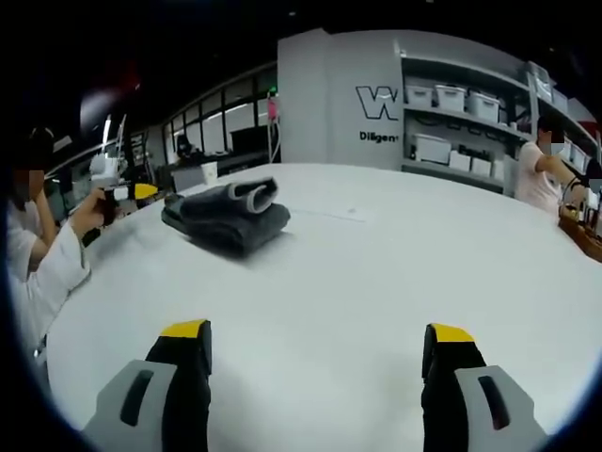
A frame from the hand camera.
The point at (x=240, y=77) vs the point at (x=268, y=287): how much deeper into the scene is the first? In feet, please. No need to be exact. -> My estimate is 9 feet.
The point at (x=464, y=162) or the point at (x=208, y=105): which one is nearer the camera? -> The point at (x=464, y=162), by the look of it.
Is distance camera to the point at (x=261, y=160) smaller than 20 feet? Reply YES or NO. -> YES
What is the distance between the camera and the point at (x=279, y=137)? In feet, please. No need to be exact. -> The point at (x=279, y=137) sits about 8 feet away.
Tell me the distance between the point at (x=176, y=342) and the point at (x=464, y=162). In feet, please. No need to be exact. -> About 7 feet.
